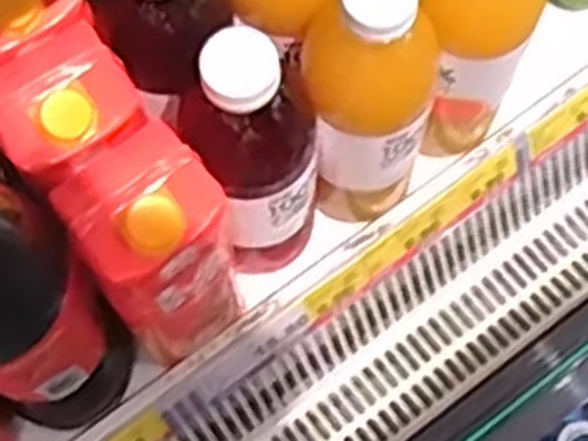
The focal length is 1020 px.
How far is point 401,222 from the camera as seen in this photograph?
0.718 m

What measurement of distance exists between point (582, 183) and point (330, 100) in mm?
440

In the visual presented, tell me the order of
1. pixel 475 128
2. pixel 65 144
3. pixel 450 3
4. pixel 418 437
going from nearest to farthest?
pixel 65 144 → pixel 450 3 → pixel 475 128 → pixel 418 437

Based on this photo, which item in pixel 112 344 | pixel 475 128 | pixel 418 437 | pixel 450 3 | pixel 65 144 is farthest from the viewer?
pixel 418 437

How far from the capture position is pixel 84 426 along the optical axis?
66.9 centimetres

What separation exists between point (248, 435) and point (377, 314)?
161 millimetres

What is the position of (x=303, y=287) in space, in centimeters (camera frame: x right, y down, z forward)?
(0.6, 4.6, 70.7)

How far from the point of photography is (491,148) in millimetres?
734

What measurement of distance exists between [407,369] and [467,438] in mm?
81

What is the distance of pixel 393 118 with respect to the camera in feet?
1.965

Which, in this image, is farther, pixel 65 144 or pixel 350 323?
pixel 350 323

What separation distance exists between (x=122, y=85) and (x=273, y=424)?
1.525ft

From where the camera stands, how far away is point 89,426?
671 mm

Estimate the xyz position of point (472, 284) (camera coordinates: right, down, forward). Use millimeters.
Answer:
(165, 59, 953)

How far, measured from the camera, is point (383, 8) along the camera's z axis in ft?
1.712

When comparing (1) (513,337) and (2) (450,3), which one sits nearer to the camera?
(2) (450,3)

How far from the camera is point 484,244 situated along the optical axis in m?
0.952

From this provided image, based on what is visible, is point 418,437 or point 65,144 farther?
point 418,437

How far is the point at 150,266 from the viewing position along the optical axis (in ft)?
1.638

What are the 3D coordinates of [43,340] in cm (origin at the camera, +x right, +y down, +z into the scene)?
(-12.5, 6.0, 50.6)

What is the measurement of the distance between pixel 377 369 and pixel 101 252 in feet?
1.604

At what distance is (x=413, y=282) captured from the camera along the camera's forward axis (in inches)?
37.28

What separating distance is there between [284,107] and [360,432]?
1.505 ft
